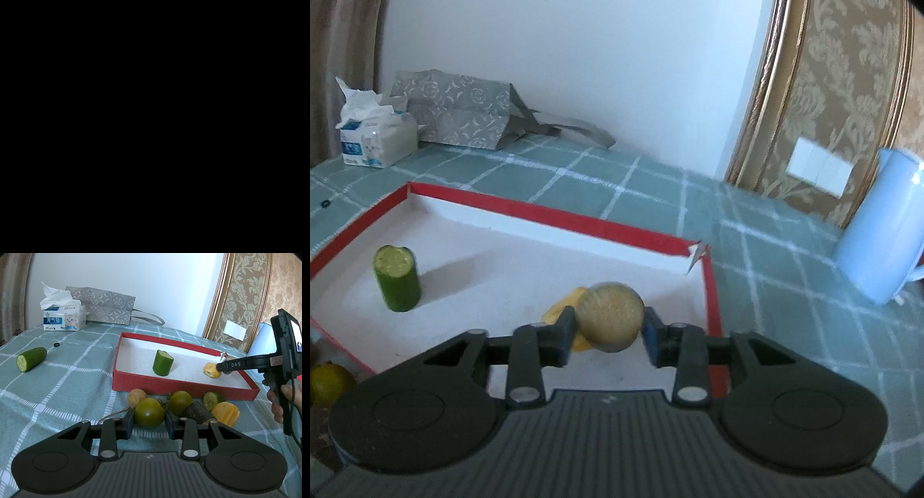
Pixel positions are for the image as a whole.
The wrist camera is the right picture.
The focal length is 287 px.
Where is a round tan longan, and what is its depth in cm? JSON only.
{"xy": [610, 321], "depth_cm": 12.2}
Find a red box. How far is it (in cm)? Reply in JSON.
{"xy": [555, 212], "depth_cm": 26.1}
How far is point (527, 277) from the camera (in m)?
0.23
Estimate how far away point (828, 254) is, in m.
0.38
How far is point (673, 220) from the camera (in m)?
0.36
